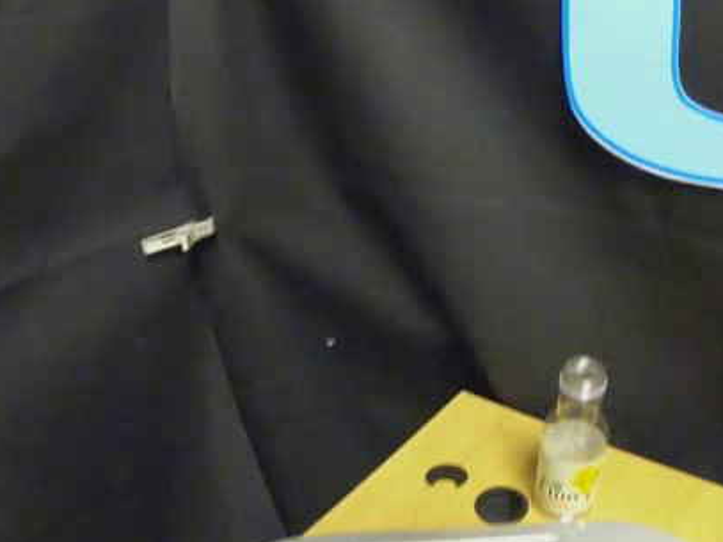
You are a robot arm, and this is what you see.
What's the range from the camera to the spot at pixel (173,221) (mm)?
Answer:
747 millimetres
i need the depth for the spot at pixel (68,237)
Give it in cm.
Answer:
65 centimetres
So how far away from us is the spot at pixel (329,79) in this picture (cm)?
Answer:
62 centimetres
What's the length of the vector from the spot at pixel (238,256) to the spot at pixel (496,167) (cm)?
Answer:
40 centimetres
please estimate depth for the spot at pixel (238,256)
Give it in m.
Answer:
0.79 metres
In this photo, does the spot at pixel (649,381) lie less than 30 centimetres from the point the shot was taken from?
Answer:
no
